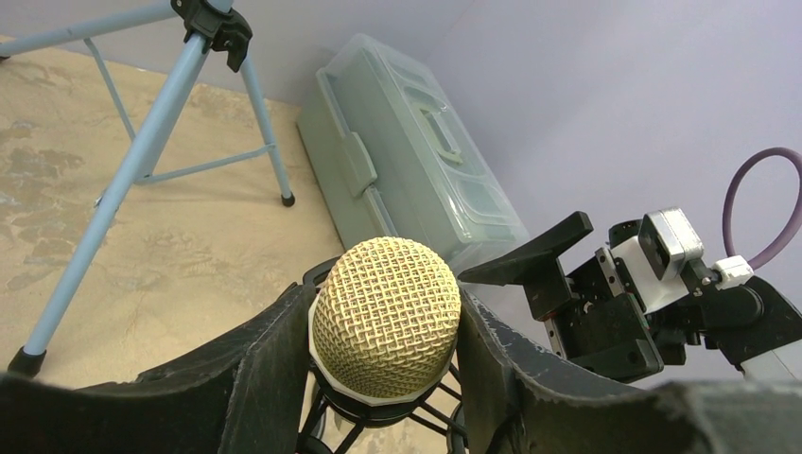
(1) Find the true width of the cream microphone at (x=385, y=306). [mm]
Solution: Roughly 43 millimeters.
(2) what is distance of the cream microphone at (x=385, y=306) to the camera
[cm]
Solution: Roughly 11.3 centimeters.
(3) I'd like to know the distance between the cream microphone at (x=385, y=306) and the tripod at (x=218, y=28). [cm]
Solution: Roughly 30.8 centimeters.
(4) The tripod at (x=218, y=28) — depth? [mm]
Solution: Roughly 319 millimeters.
